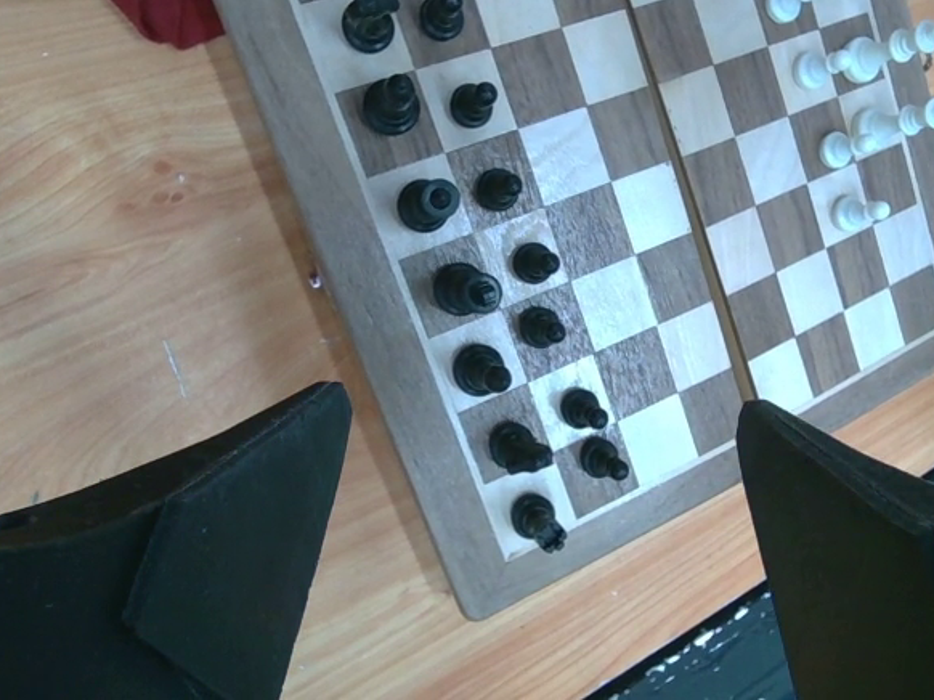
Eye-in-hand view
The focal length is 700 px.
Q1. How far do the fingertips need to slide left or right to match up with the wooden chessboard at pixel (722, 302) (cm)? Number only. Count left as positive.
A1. -7.5

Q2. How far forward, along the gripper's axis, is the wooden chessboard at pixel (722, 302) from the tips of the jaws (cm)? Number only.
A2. 11.6

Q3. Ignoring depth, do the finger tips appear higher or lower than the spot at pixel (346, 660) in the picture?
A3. higher

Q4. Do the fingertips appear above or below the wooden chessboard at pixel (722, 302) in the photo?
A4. below

